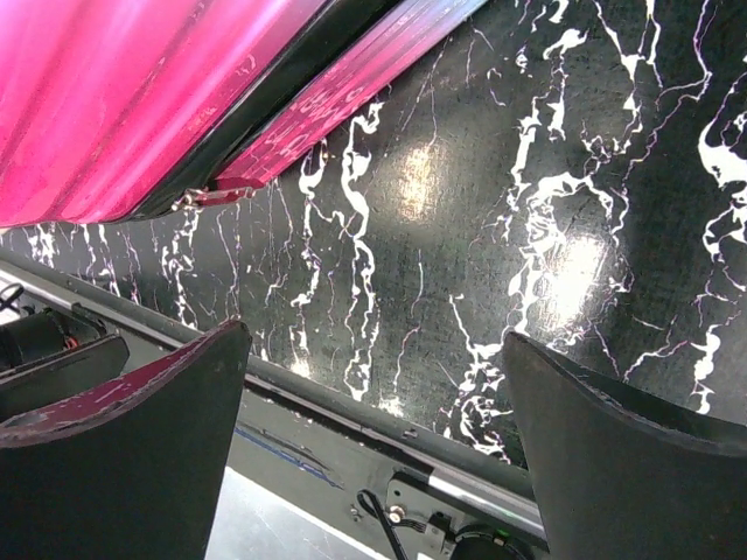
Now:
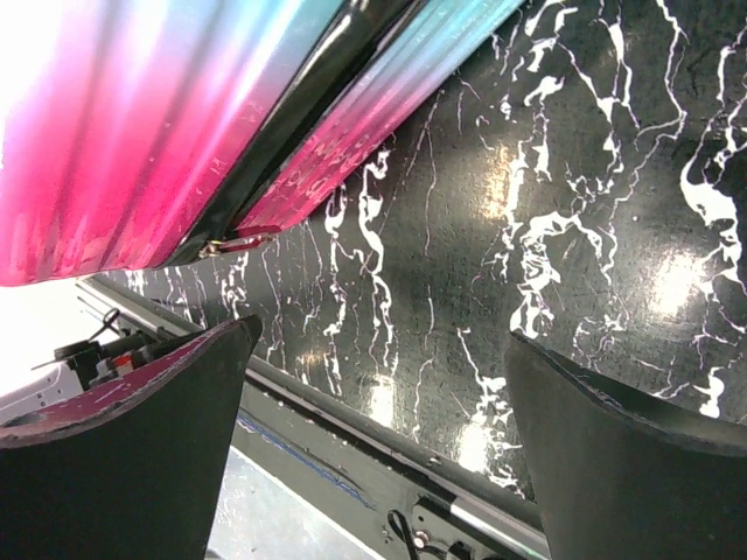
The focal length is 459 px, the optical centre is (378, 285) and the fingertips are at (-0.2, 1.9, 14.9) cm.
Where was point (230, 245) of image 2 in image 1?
[205, 198]
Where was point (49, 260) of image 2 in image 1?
out of view
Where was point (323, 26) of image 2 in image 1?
out of view
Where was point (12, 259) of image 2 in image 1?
out of view
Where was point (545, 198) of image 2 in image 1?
[557, 158]
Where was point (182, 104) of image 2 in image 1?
out of view
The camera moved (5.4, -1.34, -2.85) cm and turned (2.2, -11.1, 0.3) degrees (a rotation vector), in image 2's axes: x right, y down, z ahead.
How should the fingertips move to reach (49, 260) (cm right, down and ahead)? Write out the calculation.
Same point in image 1: out of view, so can't triangulate
Depth ≈ 23.7 cm
Right of the camera ≈ -17.2 cm
Down from the camera ≈ -1.3 cm
From the fingertips = (right, down, depth) - fingertips = (-17.2, -1.3, 23.7) - (-0.2, 1.9, 14.9) = (-17.0, -3.2, 8.8) cm
Is that point where the fingertips would close? no
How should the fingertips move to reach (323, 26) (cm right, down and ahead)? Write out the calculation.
Same point in image 1: out of view, so can't triangulate
Depth ≈ 16.8 cm
Right of the camera = (x - centre x) × depth / focal length = (323 - 378) × 16.8 / 459 = -2.0 cm
Down from the camera = (y - centre y) × depth / focal length = (26 - 285) × 16.8 / 459 = -9.5 cm
From the fingertips = (right, down, depth) - fingertips = (-2.0, -9.5, 16.8) - (-0.2, 1.9, 14.9) = (-1.8, -11.4, 1.9) cm
Is that point where the fingertips would close? no
